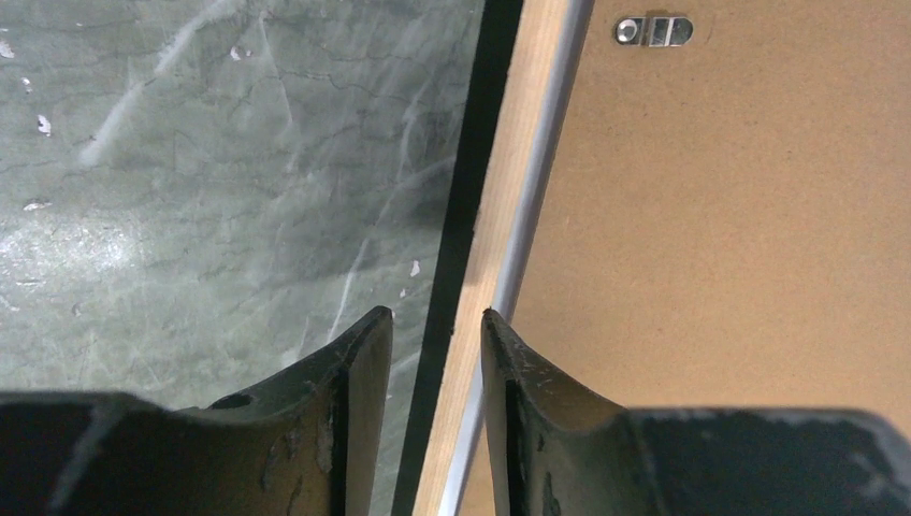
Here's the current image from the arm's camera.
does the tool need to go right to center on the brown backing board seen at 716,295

Yep

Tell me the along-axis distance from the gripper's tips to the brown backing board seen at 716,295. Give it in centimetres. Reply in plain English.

Close to 3.4 centimeters.

